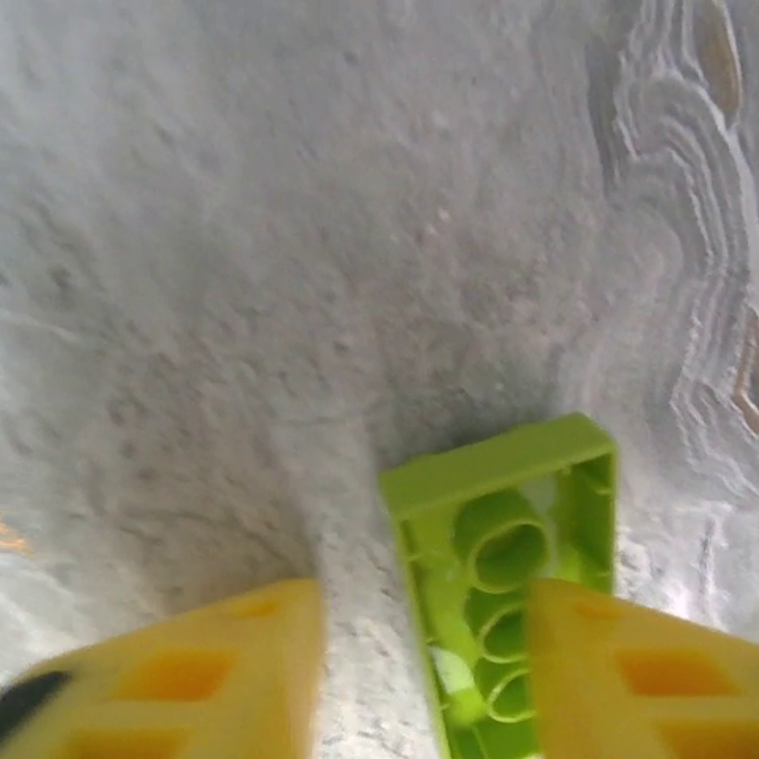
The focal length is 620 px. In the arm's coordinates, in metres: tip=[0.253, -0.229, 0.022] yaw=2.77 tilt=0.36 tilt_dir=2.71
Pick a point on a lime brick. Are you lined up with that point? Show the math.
Lime brick: pixel (503, 537)
Spot straight below the gripper: (423, 613)
Offset right in the picture ≈ 0.012 m
Offset up in the picture ≈ 0.011 m
Picture right, in the arm's axes = (cos(yaw), sin(yaw)) = (cos(2.77), sin(2.77)) = (-0.932, 0.363)
Picture up, in the arm's axes = (-sin(yaw), cos(yaw)) = (-0.363, -0.932)
Move = offset right × picture right + offset up × picture up = 0.012 × (-0.932, 0.363) + 0.011 × (-0.363, -0.932) = (-0.015, -0.006) m
New position = tip + move = (0.253, -0.229) + (-0.015, -0.006) = (0.238, -0.235) m
Length of the move = √((-0.015)² + (-0.006)²) = 0.016 m
Lined up (within 0.02 m)? 0.016 < 0.02, so yes
